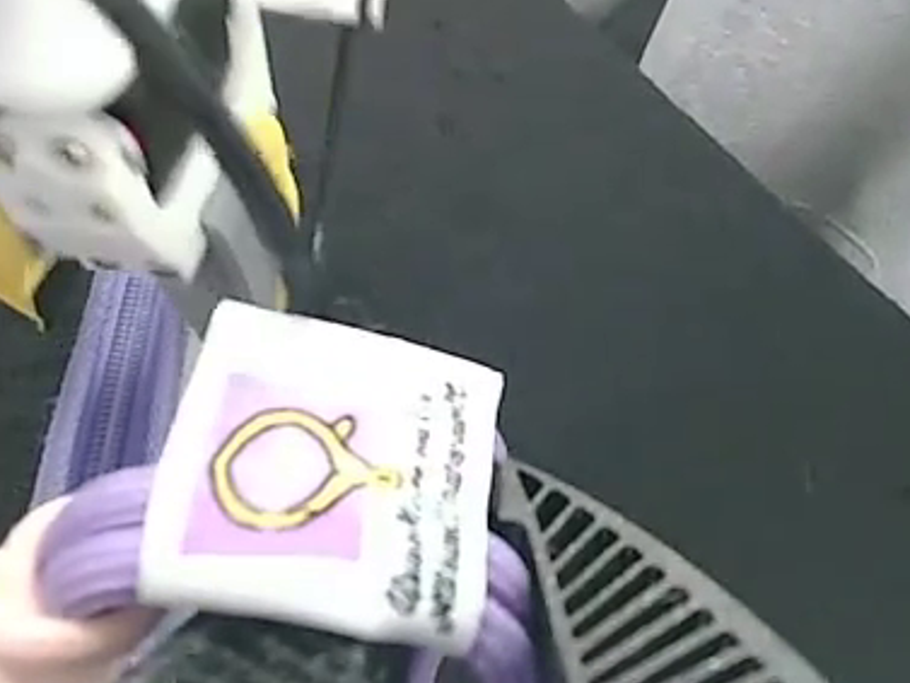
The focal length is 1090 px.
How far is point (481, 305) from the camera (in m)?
0.407
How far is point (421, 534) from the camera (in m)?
0.101
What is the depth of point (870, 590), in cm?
38.3
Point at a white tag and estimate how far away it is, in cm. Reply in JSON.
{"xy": [319, 491], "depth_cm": 10.0}
